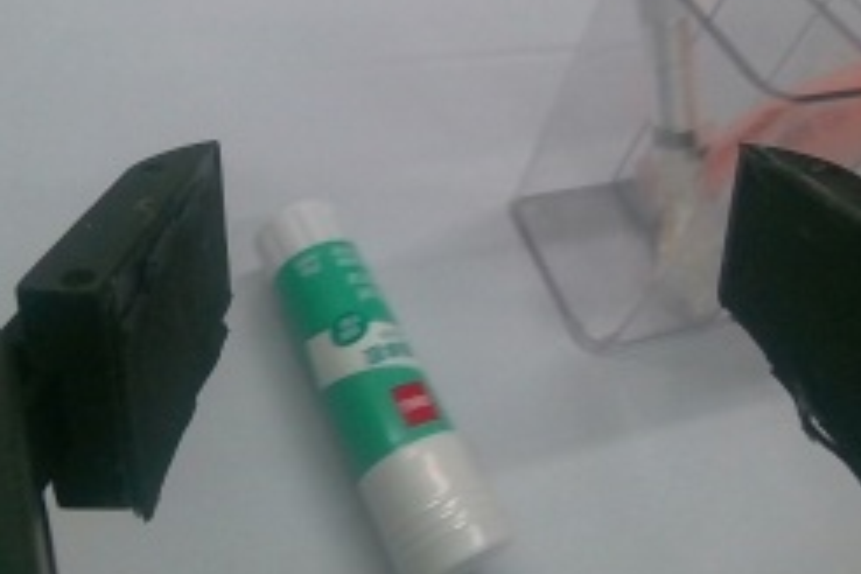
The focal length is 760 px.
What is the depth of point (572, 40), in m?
0.32
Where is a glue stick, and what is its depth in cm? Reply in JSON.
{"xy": [428, 495], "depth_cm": 16.1}
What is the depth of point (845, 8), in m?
0.22
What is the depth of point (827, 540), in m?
0.19
